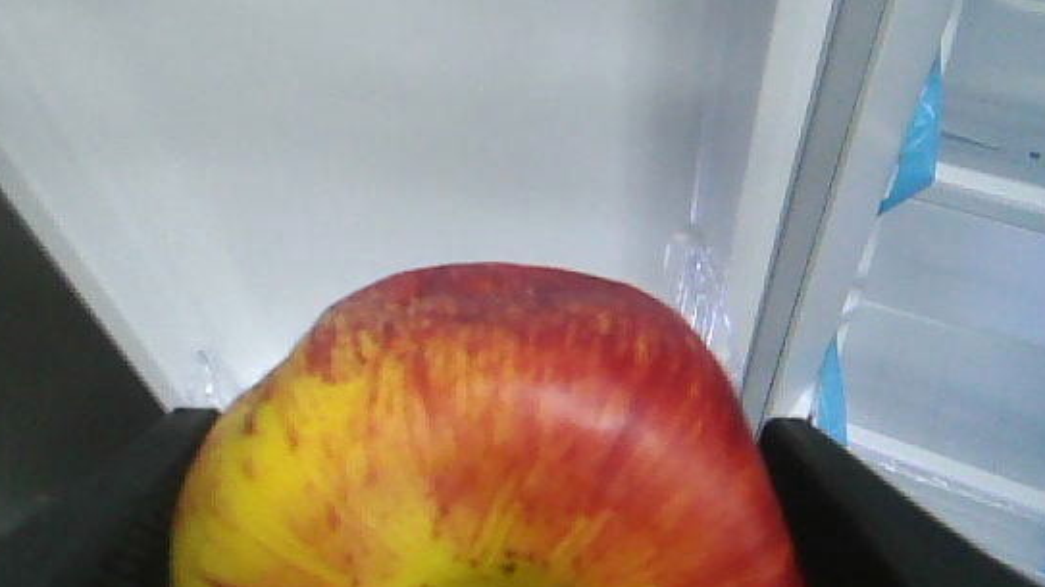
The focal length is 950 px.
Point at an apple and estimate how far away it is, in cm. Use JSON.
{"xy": [487, 514], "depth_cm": 8.3}
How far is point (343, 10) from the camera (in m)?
0.372
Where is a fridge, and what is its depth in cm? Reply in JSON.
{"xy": [770, 72], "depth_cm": 28.9}
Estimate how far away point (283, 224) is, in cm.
48.2
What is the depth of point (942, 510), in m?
1.078
